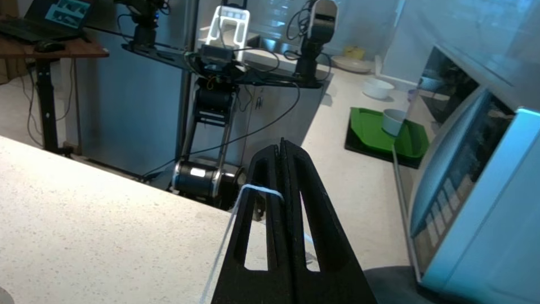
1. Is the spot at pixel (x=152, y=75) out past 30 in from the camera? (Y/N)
Y
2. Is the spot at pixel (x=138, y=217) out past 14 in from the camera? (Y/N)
Y
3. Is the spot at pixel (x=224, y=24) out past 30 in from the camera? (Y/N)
Y
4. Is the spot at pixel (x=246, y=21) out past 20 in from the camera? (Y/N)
Y
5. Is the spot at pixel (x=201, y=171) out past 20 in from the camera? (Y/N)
Y
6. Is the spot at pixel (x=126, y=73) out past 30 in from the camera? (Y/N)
Y
